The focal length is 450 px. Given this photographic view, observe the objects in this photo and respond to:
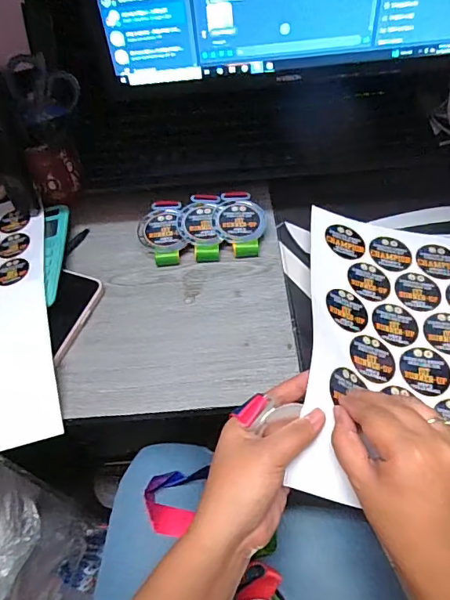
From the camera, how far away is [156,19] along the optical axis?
48.9 cm

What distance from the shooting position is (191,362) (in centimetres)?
42.8

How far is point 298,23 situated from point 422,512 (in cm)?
48.9

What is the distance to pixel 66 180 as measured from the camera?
525mm

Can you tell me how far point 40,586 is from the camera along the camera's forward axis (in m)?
0.707

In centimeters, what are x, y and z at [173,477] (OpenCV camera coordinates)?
(-5.1, 17.7, 44.4)

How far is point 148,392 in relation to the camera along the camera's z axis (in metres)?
0.410

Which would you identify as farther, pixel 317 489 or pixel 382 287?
pixel 382 287

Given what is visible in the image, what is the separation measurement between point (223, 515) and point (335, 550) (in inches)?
6.66

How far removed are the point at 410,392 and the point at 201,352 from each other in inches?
7.53

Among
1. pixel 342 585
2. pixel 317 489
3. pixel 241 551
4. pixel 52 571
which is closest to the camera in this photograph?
pixel 241 551

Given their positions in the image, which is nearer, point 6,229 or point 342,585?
point 342,585

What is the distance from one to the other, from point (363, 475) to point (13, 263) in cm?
39.2

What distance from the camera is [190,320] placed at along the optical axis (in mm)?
455

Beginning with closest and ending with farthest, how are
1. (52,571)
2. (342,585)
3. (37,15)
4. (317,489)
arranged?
(317,489)
(342,585)
(37,15)
(52,571)

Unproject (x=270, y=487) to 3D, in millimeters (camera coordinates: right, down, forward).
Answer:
(31, 129, 306)

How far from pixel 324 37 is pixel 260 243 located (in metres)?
0.244

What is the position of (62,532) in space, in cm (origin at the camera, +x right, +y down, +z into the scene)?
(-23.4, 33.4, 64.1)

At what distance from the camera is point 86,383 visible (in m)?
0.413

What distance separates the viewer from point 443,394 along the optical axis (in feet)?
1.284

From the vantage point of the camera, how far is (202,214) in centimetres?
50.6

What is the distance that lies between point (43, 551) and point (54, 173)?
50.5cm

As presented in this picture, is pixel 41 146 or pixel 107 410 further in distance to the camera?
pixel 41 146
